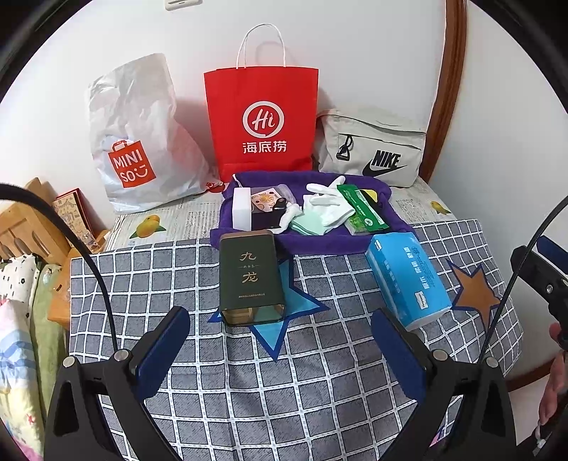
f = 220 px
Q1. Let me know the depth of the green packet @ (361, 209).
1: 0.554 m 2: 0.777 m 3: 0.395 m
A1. 3: 0.395 m

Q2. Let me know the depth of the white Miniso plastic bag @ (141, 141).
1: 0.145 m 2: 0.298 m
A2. 2: 0.298 m

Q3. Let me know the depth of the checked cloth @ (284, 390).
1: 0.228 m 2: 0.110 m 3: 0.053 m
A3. 1: 0.228 m

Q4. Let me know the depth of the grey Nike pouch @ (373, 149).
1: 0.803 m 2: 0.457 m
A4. 2: 0.457 m

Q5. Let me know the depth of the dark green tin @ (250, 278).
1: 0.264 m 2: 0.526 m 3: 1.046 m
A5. 1: 0.264 m

